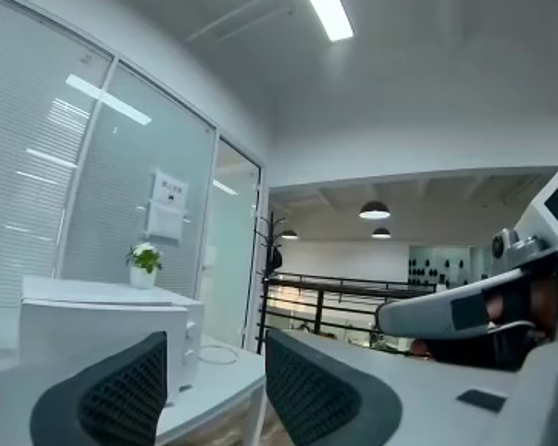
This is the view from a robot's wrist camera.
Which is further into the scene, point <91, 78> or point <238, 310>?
point <238, 310>
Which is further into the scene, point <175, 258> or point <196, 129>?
point <196, 129>
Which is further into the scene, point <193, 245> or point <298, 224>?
point <298, 224>
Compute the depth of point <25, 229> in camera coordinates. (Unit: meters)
0.71 m
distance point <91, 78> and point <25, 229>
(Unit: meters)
1.04 m
